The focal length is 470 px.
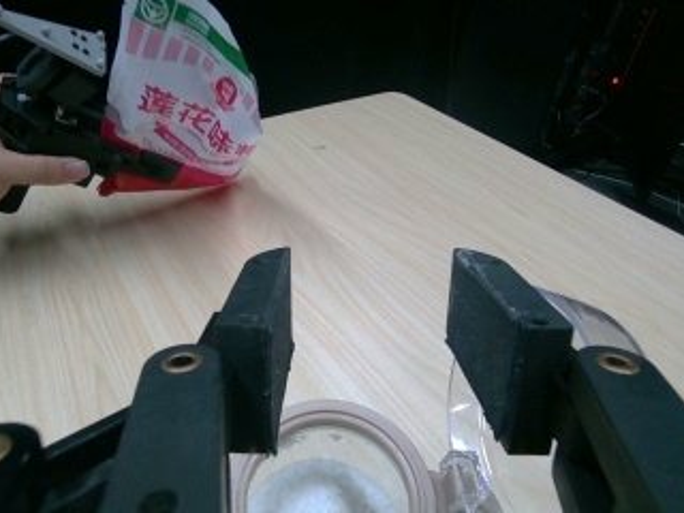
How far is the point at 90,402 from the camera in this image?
29.3 cm

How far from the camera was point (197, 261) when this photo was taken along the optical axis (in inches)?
15.83

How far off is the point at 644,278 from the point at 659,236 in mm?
86

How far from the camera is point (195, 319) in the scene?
1.151ft

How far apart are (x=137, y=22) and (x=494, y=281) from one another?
1.049 feet

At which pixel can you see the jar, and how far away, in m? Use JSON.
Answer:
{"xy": [330, 475], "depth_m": 0.192}

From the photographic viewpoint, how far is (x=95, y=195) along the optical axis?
18.59 inches

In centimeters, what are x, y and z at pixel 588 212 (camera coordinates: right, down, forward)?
(26.4, -4.7, 50.0)

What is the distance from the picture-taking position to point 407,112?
680 mm

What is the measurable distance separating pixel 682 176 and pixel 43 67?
2108 millimetres

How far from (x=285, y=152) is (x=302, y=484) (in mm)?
438

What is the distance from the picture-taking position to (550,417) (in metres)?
0.07

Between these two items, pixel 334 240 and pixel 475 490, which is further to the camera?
pixel 334 240

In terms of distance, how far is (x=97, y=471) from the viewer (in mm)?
63

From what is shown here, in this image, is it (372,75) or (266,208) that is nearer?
(266,208)

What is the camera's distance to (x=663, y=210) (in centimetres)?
168.9

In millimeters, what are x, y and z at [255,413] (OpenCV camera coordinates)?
(-14, 25, 74)

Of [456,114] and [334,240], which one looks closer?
[334,240]
